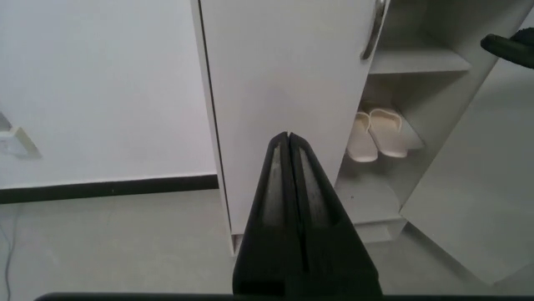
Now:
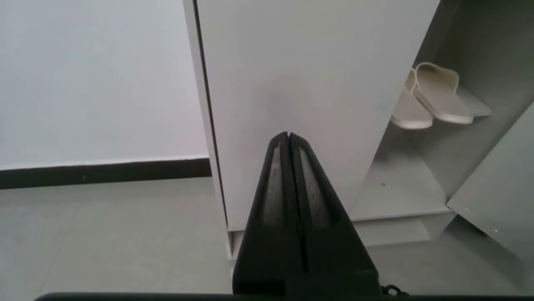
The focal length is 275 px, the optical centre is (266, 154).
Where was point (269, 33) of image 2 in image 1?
[260, 117]
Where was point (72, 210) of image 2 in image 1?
[104, 217]
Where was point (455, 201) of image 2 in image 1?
[405, 210]
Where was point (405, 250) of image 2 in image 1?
[371, 248]
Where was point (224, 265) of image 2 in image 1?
[228, 261]
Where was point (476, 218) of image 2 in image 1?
[419, 224]
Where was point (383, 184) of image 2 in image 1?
[352, 197]
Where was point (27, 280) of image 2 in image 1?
[75, 273]
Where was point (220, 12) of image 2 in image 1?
[230, 108]
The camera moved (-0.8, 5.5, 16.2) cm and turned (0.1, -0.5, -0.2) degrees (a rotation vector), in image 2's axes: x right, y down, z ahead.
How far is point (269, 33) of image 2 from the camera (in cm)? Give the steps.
Same point in image 1: (260, 117)
Lens distortion: small
With the camera's turn undone = (260, 117) rotated by (-0.1, 0.5, 0.2) degrees = (263, 117)
Parallax in y = 117 - 33 = 84 px
Pixels from centre = 117 - 154 = -37 px
Depth = (focal length * move down - pixels from centre * move ahead) / parallax = (275 * 5.5 - (-37) * 16.2) / 84 = (1512.5 - (-599.4)) / 84 = 2111.9 / 84 = 25.1 cm
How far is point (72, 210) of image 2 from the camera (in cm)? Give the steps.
Same point in image 1: (104, 217)
Lens distortion: small
With the camera's turn undone = (104, 217) rotated by (-0.1, 0.5, 0.2) degrees = (107, 217)
Parallax in x = 107 - 72 = 35 px
Pixels from centre = 107 - 266 = -159 px
Depth = (focal length * move right - pixels from centre * move ahead) / parallax = (275 * (-0.8) - (-159) * 16.2) / 35 = (-220 - (-2575.8)) / 35 = 2355.8 / 35 = 67.3 cm
